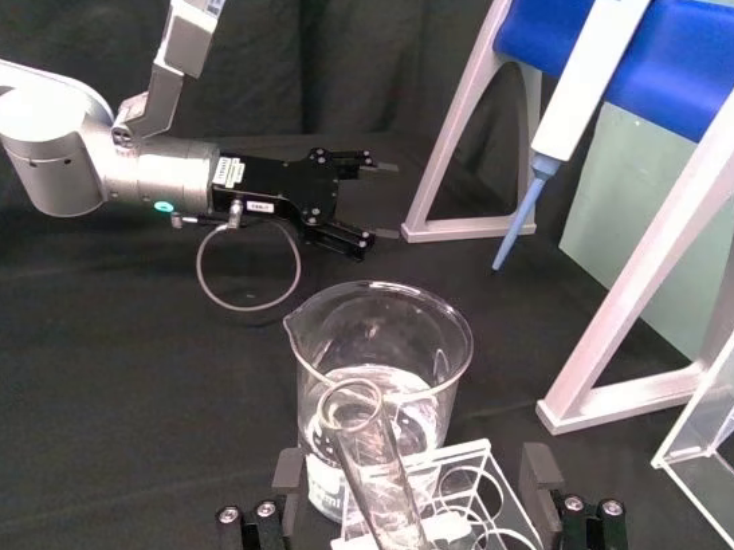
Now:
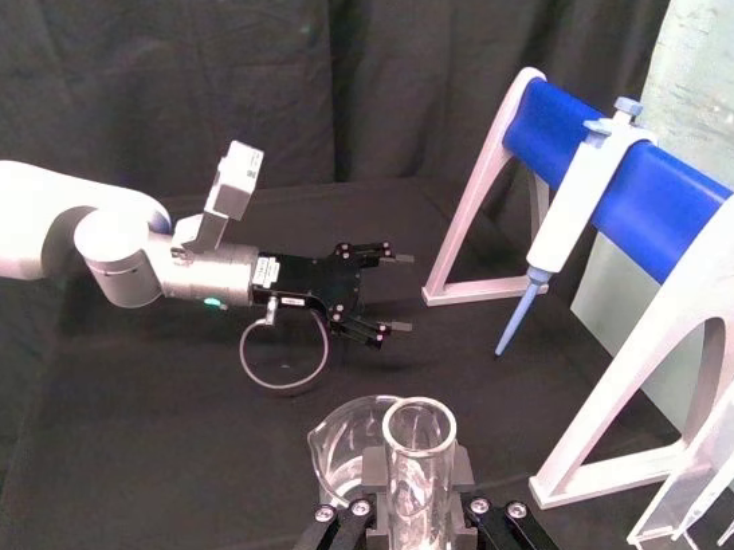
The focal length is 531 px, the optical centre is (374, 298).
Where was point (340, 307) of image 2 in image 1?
[316, 211]
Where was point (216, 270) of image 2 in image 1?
[168, 165]
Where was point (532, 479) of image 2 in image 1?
[540, 402]
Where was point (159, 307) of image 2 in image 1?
[101, 240]
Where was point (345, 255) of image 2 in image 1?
[321, 160]
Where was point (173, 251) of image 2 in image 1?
[115, 134]
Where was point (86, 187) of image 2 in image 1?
[4, 67]
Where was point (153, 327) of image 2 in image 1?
[94, 259]
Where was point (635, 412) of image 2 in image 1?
[641, 338]
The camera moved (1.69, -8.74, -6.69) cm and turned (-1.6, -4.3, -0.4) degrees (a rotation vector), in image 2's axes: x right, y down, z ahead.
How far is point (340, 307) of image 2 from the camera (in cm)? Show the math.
Match in image 1: (316, 211)
Lens distortion: small
Without the rotation = (316, 211) rotated by (1.6, 4.3, 0.4) degrees = (357, 196)
Parallax in y = 196 - 307 = -111 px
Pixels from centre = 196 - 298 = -102 px
Depth = (focal length × move down - pixels from centre × move ahead) / parallax = (531 × (-8.74) - (-102) × (-6.69)) / (-111) = (-4640.94 - 682.38) / (-111) = -5323.32 / (-111) = 48.0 cm
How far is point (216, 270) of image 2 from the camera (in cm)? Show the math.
Match in image 1: (168, 165)
Lens distortion: small
Without the rotation = (168, 165) rotated by (1.6, 4.3, 0.4) degrees = (212, 151)
Parallax in y = 151 - 270 = -119 px
Pixels from centre = 151 - 298 = -147 px
Depth = (focal length × move down - pixels from centre × move ahead) / parallax = (531 × (-8.74) - (-147) × (-6.69)) / (-119) = (-4640.94 - 983.43) / (-119) = -5624.37 / (-119) = 47.3 cm
